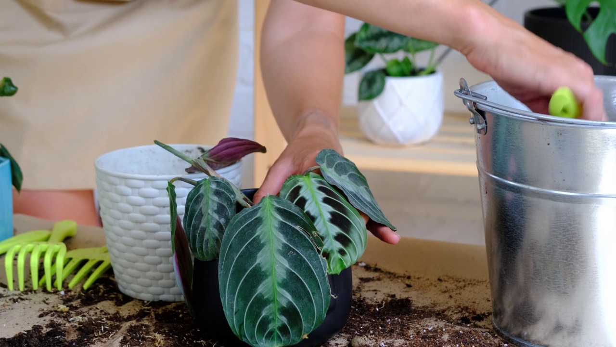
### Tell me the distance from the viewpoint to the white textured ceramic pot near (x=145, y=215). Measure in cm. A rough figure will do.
Around 82 centimeters.

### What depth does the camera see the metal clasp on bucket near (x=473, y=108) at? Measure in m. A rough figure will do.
Around 0.76 meters.

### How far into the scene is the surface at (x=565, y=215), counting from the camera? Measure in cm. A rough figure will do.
Around 71 centimeters.

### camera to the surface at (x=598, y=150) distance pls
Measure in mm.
Around 693 millimeters.

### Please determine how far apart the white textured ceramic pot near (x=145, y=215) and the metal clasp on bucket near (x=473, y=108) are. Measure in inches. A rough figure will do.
Around 12 inches.

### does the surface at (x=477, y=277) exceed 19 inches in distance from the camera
Yes.

